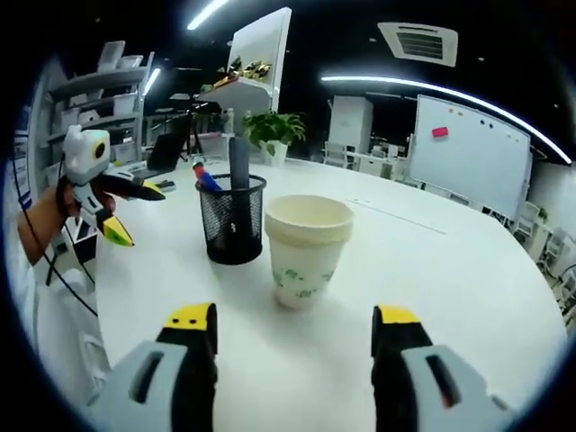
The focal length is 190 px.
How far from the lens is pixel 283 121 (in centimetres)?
90.0

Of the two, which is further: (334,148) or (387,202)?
(334,148)

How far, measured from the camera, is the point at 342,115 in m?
4.930

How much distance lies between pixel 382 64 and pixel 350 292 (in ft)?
12.751

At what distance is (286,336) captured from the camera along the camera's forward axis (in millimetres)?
143

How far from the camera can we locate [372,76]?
9.597 feet

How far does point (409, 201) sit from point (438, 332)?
581 millimetres

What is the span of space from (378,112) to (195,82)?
18.182ft

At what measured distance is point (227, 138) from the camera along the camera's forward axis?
39.98 inches

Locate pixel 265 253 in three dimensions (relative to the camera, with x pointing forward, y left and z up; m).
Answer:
(0.262, 0.042, -0.052)

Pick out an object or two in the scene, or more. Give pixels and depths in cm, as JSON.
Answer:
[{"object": "pen holder", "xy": [233, 220], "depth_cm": 20.6}]

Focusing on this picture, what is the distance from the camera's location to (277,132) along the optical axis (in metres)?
0.903

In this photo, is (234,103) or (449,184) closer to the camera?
(449,184)

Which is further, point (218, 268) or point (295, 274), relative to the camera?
point (218, 268)

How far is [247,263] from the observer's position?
9.29 inches

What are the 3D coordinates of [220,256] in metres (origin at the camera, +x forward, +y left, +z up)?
(0.224, 0.096, -0.051)

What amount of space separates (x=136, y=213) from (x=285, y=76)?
189.42 inches

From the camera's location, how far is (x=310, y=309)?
0.175 m
